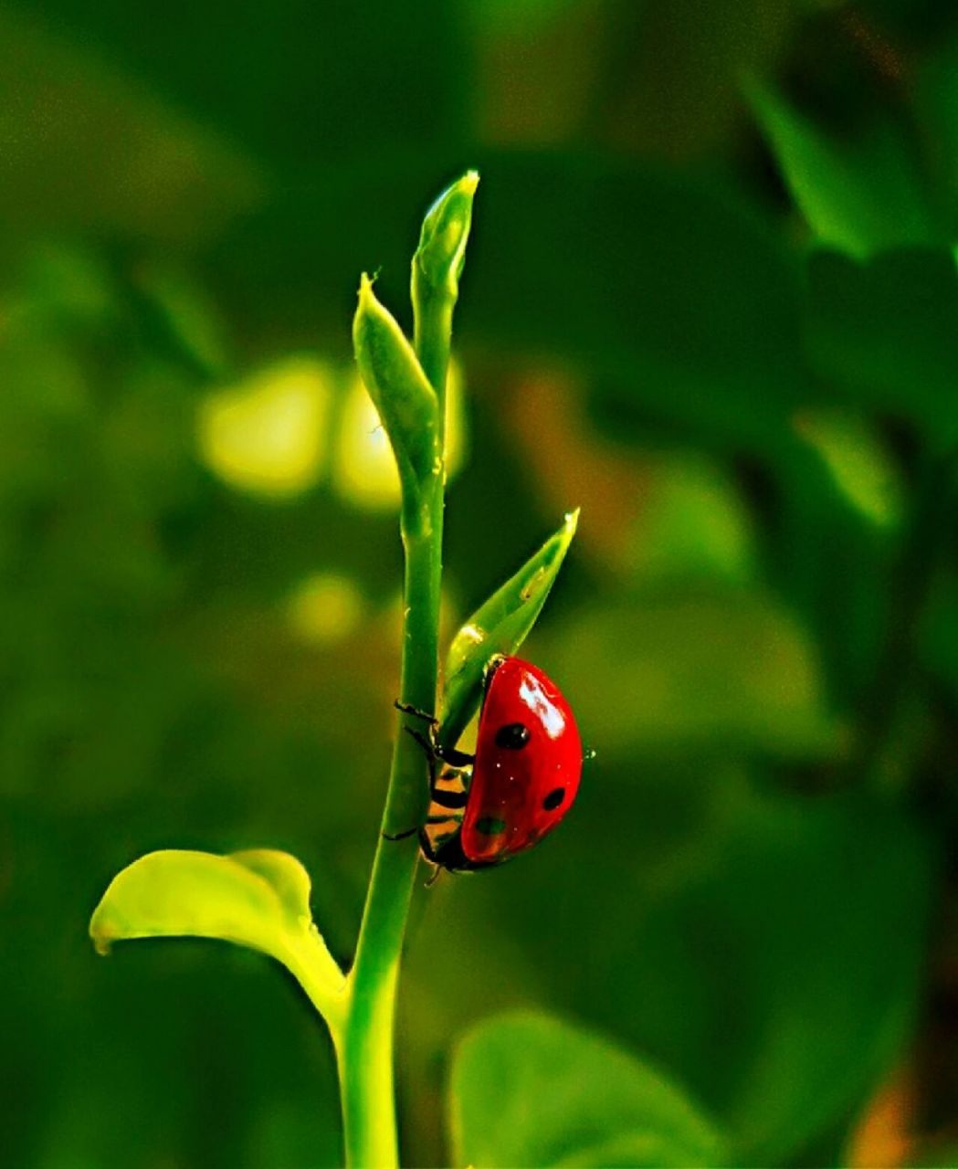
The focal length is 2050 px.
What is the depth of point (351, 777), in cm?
10.6
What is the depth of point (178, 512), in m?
0.10
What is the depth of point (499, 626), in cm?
5.5
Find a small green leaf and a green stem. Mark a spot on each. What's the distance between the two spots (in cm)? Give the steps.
Small green leaf: pixel (223, 912), depth ≈ 6.0 cm
Green stem: pixel (390, 869), depth ≈ 5.7 cm
Difference in the image plane ≈ 0.5 cm
Depth difference = 6.0 - 5.7 = 0.3 cm
Distance = √(difference in the image plane² + depth difference²) = √(0.5² + 0.3²) = 0.6 cm
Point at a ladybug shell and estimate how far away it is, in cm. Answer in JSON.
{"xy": [520, 763], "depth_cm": 7.2}
